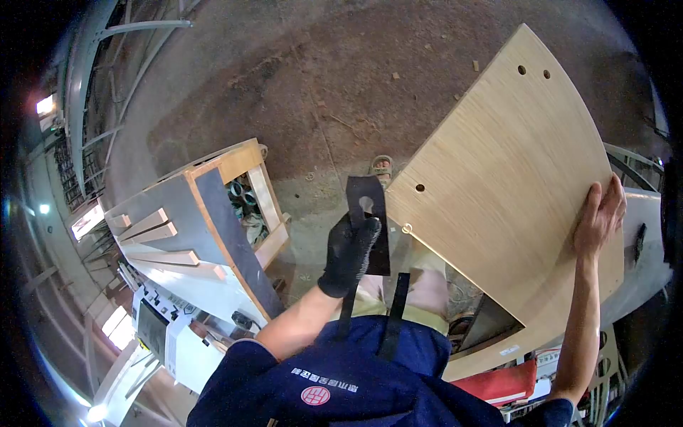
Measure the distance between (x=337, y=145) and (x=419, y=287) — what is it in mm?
831

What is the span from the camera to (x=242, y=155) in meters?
0.90

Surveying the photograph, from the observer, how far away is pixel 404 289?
0.52m

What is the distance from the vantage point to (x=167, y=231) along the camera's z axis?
510mm

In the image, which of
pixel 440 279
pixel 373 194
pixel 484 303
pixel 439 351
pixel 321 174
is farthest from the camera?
pixel 321 174

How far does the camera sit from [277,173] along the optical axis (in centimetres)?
126.7

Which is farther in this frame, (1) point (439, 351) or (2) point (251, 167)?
(2) point (251, 167)

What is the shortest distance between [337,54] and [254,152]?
0.62 metres

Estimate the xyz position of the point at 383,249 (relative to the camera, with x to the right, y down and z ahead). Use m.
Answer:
(0.058, 0.052, 0.317)

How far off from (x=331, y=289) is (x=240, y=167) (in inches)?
32.40

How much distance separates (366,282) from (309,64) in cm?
102.0

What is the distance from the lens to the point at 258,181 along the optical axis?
1.04 metres

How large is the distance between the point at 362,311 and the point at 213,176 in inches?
19.68

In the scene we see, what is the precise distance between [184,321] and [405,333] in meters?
1.90

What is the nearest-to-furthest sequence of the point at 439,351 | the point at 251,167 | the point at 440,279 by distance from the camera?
the point at 439,351, the point at 440,279, the point at 251,167

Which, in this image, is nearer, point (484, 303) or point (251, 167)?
point (484, 303)

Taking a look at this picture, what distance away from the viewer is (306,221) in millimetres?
1390

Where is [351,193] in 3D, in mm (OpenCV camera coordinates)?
(10, -26, 287)

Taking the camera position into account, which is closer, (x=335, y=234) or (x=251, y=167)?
(x=335, y=234)

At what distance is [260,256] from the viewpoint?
101.9cm

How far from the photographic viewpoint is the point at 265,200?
108.7 centimetres

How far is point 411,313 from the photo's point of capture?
48.4 centimetres

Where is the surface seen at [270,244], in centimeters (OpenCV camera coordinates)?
(-38.0, 16.1, 108.0)
